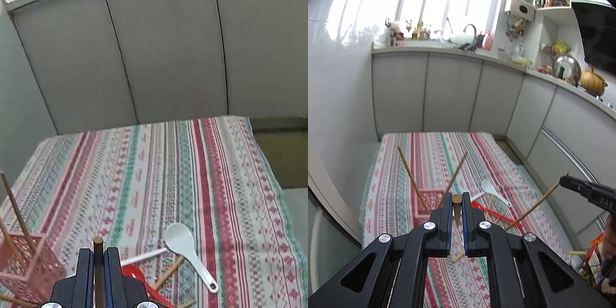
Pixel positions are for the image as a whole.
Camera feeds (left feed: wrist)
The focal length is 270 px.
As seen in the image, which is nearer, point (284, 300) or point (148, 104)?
point (284, 300)

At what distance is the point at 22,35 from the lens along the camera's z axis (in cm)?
99.0

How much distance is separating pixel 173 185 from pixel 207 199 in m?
0.081

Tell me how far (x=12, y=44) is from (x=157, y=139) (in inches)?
29.72

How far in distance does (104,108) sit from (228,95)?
0.550 meters

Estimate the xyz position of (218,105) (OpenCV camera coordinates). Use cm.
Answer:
(28.4, -21.3, 115.5)

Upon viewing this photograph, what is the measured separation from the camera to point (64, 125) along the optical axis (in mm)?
1264

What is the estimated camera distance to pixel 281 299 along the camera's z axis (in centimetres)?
32.2

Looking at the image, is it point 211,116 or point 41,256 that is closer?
point 41,256

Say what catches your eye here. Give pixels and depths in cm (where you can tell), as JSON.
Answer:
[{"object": "white spoon", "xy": [187, 245], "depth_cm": 41.9}, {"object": "pink slotted holder", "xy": [29, 263]}]

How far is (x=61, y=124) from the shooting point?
4.144 feet

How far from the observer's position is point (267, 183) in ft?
1.698

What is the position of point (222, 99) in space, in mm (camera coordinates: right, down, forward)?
(302, -236, 1140)

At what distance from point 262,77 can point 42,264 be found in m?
1.073

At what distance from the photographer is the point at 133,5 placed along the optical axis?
92.4cm

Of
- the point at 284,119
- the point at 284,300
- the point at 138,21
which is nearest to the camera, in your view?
the point at 284,300

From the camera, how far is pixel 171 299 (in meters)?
0.351

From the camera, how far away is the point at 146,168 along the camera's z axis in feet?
2.005
